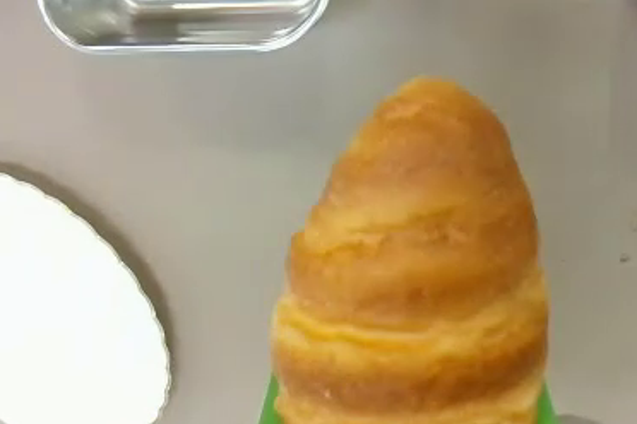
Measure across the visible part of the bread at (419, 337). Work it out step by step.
True size ≈ 5.0 cm
Endpoints: (273, 337), (547, 337)
Size in pixels = 547 - 273 = 274 px
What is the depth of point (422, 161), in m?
0.101
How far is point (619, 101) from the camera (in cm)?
28.2
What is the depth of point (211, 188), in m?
0.319
